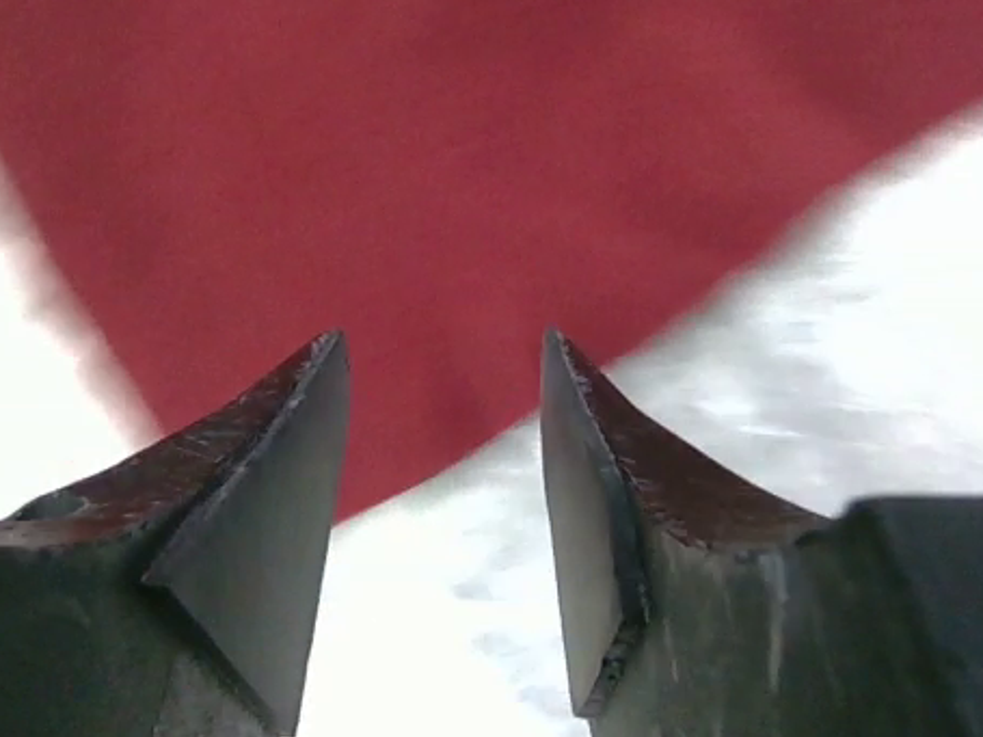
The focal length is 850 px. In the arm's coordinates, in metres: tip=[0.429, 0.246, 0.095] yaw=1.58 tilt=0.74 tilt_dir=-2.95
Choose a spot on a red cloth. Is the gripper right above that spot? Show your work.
Red cloth: at (437, 46)
Spot straight below the gripper: (502, 275)
Error right in the image: about -0.016 m
Error up in the image: about 0.059 m
Image right, in the arm's axes = (cos(yaw), sin(yaw)) = (cos(1.58), sin(1.58)) = (-0.009, 1.000)
Image up, in the arm's axes = (-sin(yaw), cos(yaw)) = (-1.000, -0.009)
Move = error right * image right + error up * image up = -0.016 * (-0.009, 1.000) + 0.059 * (-1.000, -0.009) = (-0.059, -0.017) m
Goal = tip + move = (0.429, 0.246) + (-0.059, -0.017) = (0.370, 0.229) m
Length of the move = sqrt((-0.059)^2 + (-0.017)^2) = 0.061 m
Lined up (within 0.02 m)? 0.061 >= 0.02, so no
